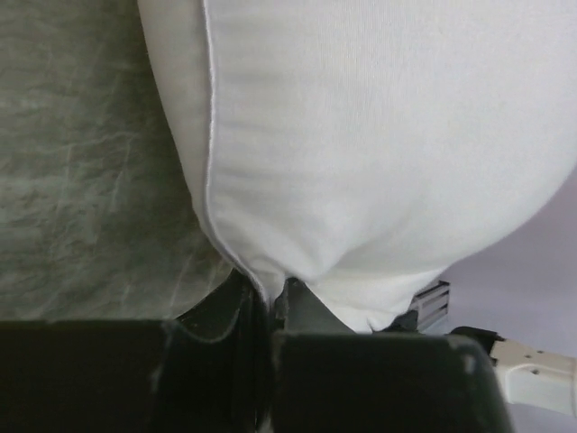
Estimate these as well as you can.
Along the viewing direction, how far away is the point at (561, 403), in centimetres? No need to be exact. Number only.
39

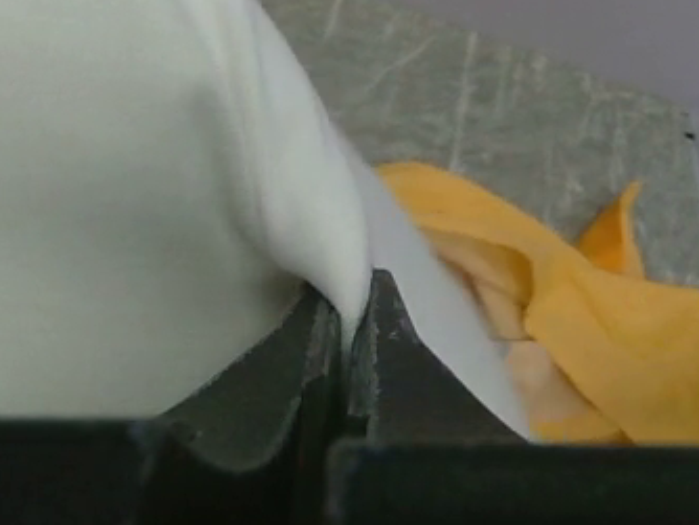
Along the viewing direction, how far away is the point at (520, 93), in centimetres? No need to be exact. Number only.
79

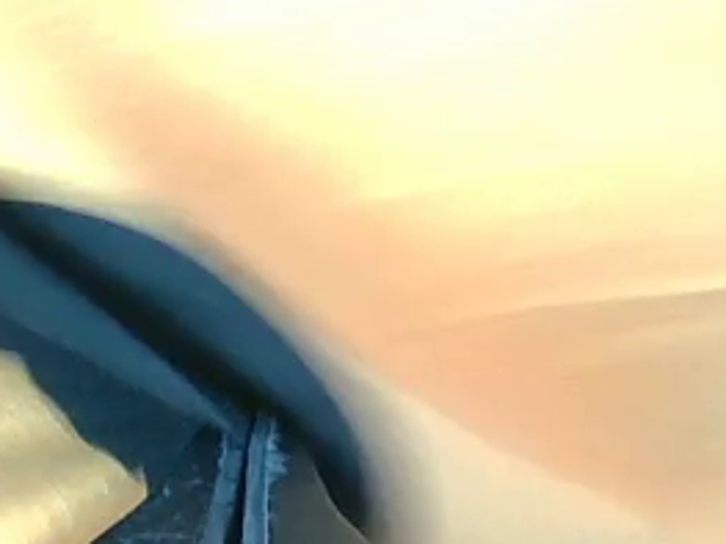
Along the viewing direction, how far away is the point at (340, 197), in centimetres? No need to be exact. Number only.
26

